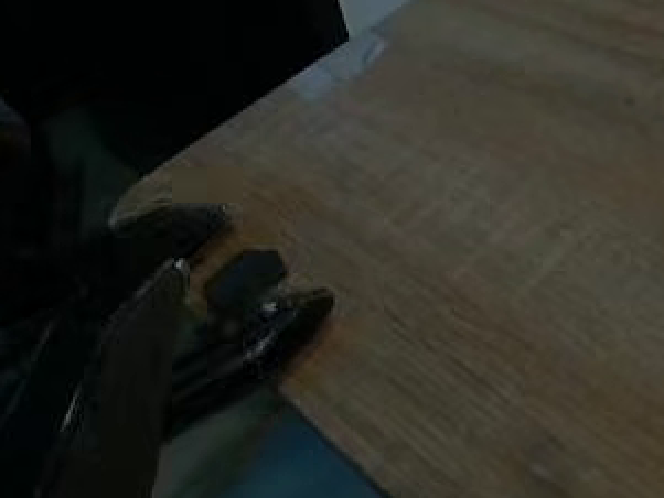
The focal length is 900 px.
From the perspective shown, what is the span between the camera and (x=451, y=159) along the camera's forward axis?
1.219 ft

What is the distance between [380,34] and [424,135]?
0.326 ft

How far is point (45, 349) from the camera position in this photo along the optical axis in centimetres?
8.5

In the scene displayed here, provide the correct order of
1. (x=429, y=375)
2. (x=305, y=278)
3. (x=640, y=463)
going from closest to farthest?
(x=640, y=463)
(x=429, y=375)
(x=305, y=278)

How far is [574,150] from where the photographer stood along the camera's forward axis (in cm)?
35.3

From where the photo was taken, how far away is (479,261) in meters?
0.33

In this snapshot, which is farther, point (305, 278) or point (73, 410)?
point (305, 278)

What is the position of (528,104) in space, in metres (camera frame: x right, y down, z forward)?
(0.086, -0.063, 0.385)

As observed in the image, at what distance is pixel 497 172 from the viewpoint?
0.36 m

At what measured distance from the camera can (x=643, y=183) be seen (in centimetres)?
32.8

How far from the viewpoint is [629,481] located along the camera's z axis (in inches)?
9.75

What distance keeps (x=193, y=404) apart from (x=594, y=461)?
0.13m

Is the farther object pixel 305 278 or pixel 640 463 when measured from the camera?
pixel 305 278

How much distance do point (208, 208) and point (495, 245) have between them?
12.7 centimetres

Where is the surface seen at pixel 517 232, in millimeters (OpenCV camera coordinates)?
(69, -6, 329)

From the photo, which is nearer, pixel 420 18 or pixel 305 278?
pixel 305 278

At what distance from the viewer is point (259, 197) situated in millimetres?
390

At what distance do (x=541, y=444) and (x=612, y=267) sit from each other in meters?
0.07

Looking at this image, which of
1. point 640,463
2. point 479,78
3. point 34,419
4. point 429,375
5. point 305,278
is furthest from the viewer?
point 479,78

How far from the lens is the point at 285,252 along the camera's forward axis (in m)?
0.36

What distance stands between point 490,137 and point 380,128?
5.3 cm

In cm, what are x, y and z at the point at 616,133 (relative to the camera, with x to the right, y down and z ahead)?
(11.5, -4.7, 35.3)

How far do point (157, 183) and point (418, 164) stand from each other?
12.5cm
